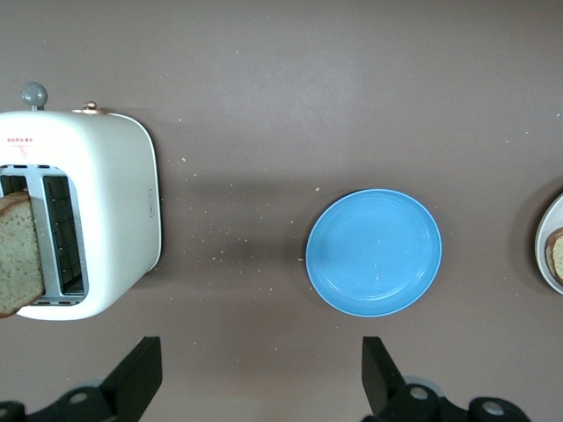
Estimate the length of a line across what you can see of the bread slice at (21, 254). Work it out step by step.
Actual size: about 11.3 cm
Opposite edges: (21, 192), (21, 306)
Size in the image = 306 - 192 = 114 px
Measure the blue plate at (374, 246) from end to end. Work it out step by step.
Actual size: about 19.8 cm
Opposite edges: (306, 252), (441, 252)
Size in the image = 441 - 306 = 135 px
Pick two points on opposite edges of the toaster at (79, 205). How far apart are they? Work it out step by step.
Actual size: about 21.7 cm
Opposite edges: (73, 111), (88, 317)
Size in the image = sqrt((88 - 73)^2 + (317 - 111)^2) = 207 px
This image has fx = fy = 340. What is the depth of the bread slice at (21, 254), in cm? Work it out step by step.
Distance = focal length * actual size / size in the image = 340 * 11.3 / 114 = 33.7 cm
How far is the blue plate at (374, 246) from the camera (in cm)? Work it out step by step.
Distance = focal length * actual size / size in the image = 340 * 19.8 / 135 = 49.9 cm
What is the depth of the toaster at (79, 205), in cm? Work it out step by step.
Distance = focal length * actual size / size in the image = 340 * 21.7 / 207 = 35.6 cm
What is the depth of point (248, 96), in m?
0.47
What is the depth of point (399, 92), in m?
0.47
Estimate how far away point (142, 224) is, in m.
0.44
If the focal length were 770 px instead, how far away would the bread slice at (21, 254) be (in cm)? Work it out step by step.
Distance = focal length * actual size / size in the image = 770 * 11.3 / 114 = 76.3 cm
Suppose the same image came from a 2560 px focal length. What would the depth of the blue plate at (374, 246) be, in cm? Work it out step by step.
Distance = focal length * actual size / size in the image = 2560 * 19.8 / 135 = 375.5 cm
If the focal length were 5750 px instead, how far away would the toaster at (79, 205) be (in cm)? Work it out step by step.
Distance = focal length * actual size / size in the image = 5750 * 21.7 / 207 = 602.8 cm
